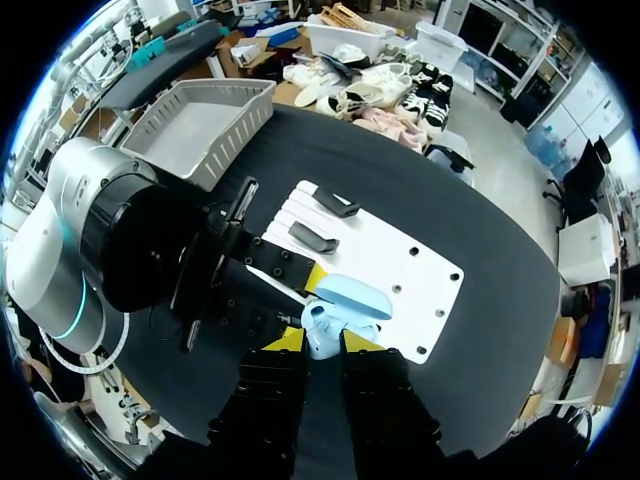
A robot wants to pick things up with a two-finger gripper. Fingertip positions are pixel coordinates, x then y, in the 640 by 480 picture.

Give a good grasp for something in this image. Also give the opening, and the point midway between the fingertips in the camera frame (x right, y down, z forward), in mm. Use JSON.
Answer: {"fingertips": [[327, 219], [341, 196]], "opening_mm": 43, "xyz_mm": [15, -62, 297]}

